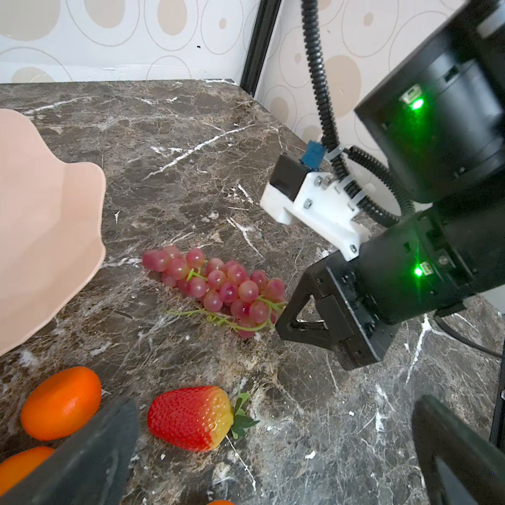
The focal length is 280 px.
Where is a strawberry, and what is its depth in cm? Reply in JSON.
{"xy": [191, 414], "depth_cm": 20.0}
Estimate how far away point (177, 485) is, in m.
0.198
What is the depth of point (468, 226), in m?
0.145
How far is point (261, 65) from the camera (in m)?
0.657
